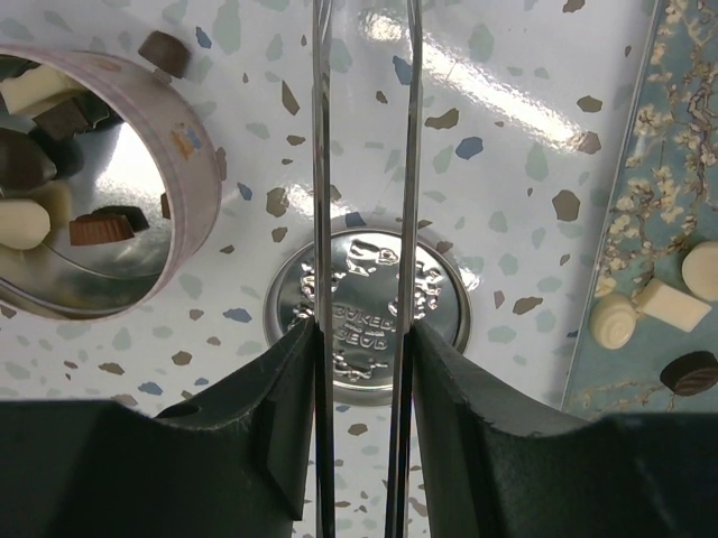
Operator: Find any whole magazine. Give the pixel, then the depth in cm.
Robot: Can't see any whole magazine.
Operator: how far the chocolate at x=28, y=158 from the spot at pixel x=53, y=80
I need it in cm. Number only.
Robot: 4.8
